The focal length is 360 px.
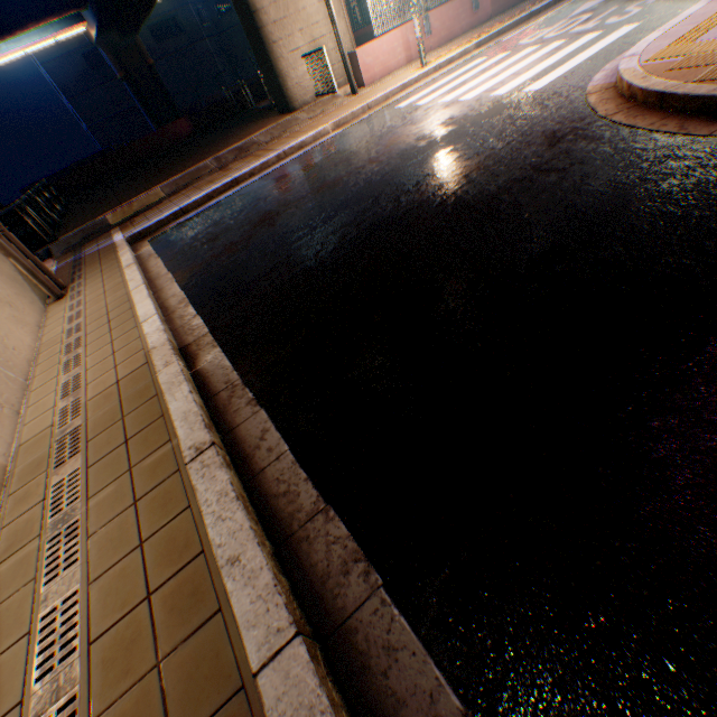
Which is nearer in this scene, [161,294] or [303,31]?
[161,294]

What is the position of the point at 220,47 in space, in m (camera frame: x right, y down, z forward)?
(-17.14, -38.51, 44.41)

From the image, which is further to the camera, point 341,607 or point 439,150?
point 439,150

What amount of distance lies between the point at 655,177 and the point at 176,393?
4800mm

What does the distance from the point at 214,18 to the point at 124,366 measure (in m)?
58.7

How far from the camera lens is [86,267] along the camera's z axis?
752cm

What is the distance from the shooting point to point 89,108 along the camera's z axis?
127 feet

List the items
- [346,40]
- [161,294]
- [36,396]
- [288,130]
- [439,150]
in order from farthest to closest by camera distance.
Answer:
[346,40]
[288,130]
[439,150]
[161,294]
[36,396]

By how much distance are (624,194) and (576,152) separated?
1.26 meters

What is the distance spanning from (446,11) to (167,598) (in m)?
17.0

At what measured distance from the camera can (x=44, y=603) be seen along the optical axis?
6.82ft

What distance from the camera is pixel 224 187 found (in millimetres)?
8828

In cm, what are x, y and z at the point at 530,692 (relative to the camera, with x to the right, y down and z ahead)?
(64, 125, 134)

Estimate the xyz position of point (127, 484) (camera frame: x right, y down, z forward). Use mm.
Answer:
(-1637, 892, 2537)

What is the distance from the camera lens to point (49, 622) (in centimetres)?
198

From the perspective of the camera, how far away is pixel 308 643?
155 cm

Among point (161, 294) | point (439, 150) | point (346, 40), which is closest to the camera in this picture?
point (161, 294)

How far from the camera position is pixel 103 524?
7.70ft

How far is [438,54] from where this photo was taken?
38.8ft

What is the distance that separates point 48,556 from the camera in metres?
2.32

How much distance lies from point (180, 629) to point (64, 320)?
5.64 meters

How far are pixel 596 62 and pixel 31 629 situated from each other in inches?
395
